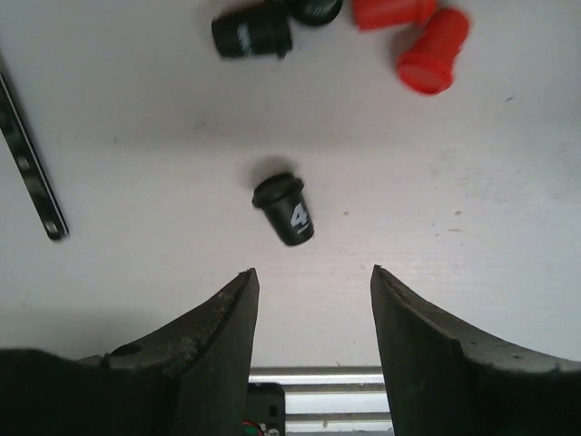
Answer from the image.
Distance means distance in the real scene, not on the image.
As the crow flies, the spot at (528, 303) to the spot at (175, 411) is 30.2 cm.
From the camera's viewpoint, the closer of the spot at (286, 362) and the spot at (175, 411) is the spot at (175, 411).
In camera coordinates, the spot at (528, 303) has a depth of 28.1 cm.
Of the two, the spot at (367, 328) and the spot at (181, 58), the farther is the spot at (367, 328).
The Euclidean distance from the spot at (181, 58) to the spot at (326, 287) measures 19.0 cm.
